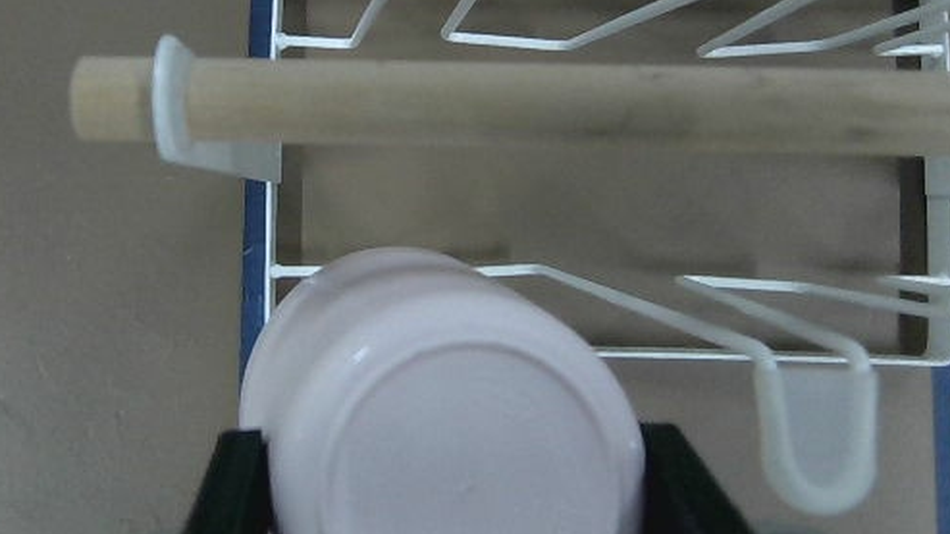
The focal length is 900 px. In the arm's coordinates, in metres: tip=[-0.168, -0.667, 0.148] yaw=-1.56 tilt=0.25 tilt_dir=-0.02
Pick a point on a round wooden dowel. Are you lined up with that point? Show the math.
Round wooden dowel: at (532, 101)
Spot straight below the gripper: (445, 471)
Error right in the image ≈ 0.013 m
Error up in the image ≈ 0.061 m
Image right, in the arm's axes = (cos(yaw), sin(yaw)) = (cos(-1.56), sin(-1.56)) = (0.011, -1.000)
Image up, in the arm's axes = (-sin(yaw), cos(yaw)) = (1.000, 0.011)
Move = error right * image right + error up * image up = 0.013 * (0.011, -1.000) + 0.061 * (1.000, 0.011) = (0.061, -0.012) m
Target = tip + move = (-0.168, -0.667) + (0.061, -0.012) = (-0.107, -0.679) m
Distance to move = sqrt(0.061^2 + (-0.012)^2) = 0.062 m
Lined up (within 0.02 m)? 0.062 >= 0.02, so no
